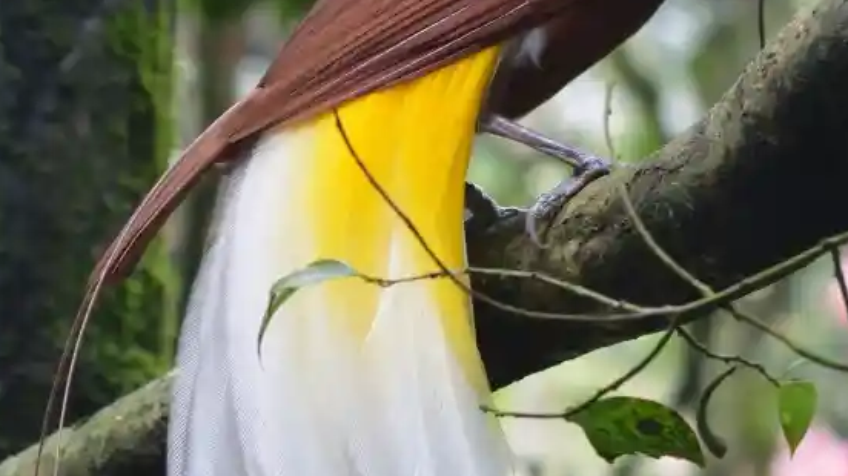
1. real length of the green leaf at 636,430?
Approximately 4.6cm
2. Determine the physical width of the green leaf at 636,430.
Approximately 1.9cm
3. what depth is the green leaf at 636,430 at
Approximately 101.5cm
